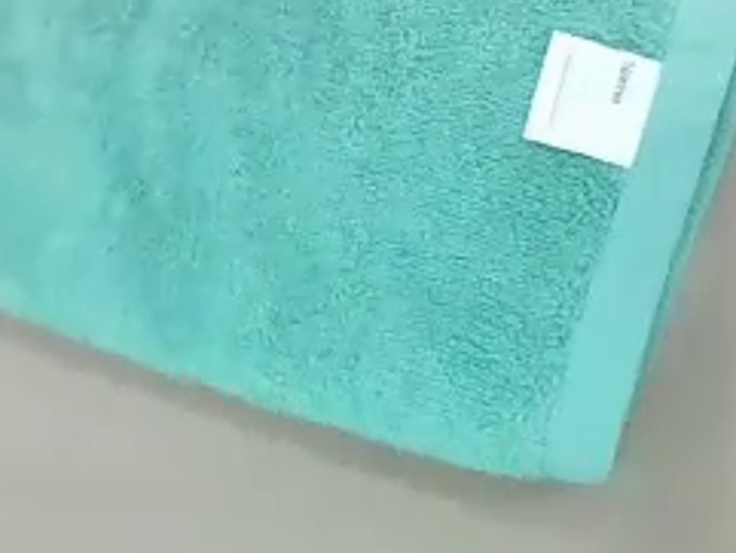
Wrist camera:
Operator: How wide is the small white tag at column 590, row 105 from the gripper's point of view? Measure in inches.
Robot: about 1.2 inches
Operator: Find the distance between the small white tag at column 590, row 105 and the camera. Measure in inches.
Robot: about 11.7 inches
